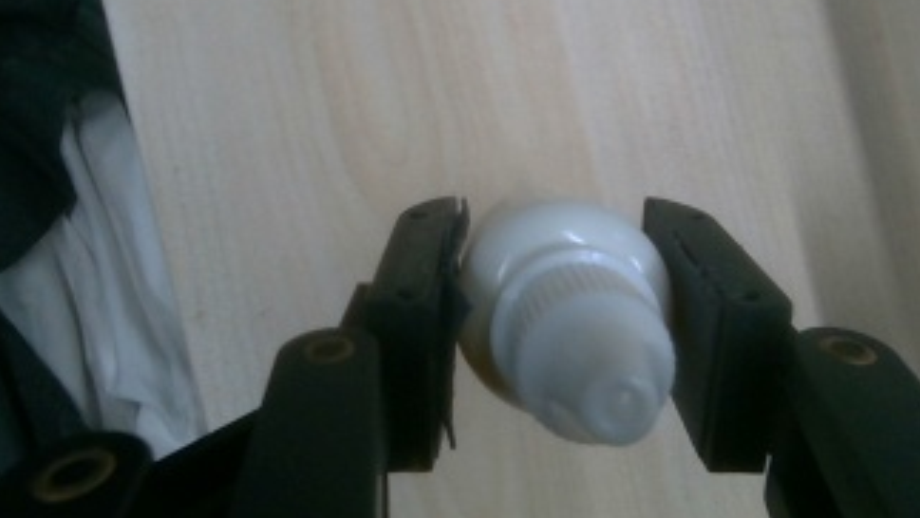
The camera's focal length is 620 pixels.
Would you say the ribbed cap is wider than 1.6 in? -> nope
Which is closer to the camera if you compare the ribbed cap and the wooden table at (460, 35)? -> the ribbed cap
